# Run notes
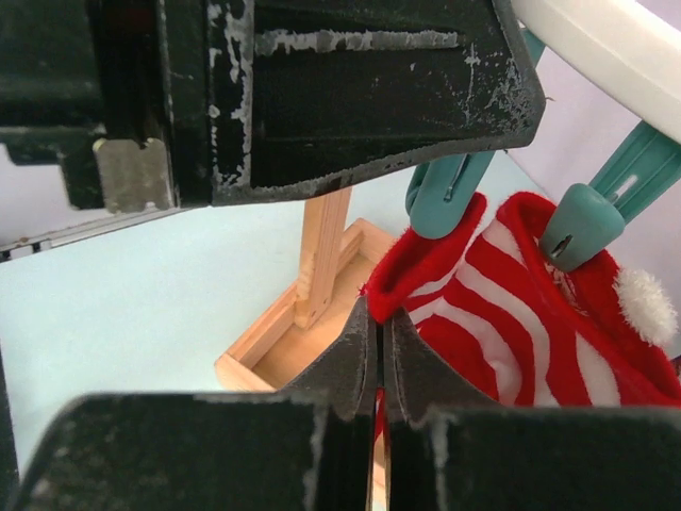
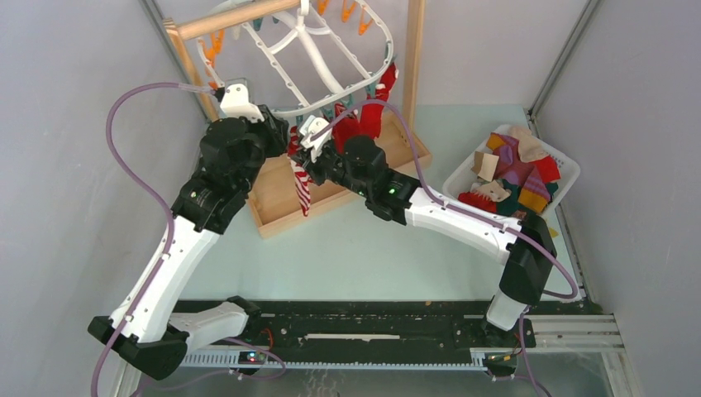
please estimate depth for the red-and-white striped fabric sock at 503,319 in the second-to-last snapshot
About 5.6 inches.

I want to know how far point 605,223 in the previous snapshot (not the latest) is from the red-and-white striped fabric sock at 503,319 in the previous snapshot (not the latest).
Close to 1.9 inches.

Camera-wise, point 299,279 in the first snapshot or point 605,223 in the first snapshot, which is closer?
Point 605,223 in the first snapshot is closer to the camera.

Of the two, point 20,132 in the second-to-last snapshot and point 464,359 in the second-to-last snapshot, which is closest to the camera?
Point 20,132 in the second-to-last snapshot is nearer the lens.

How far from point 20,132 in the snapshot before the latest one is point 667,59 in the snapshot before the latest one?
4.0 inches or so.

